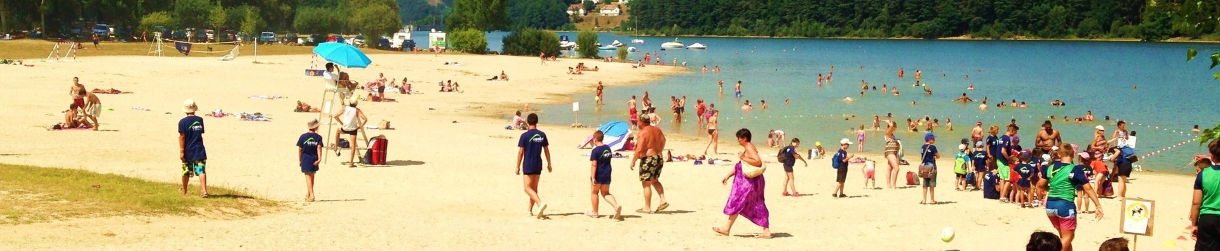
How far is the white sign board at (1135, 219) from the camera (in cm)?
854.7
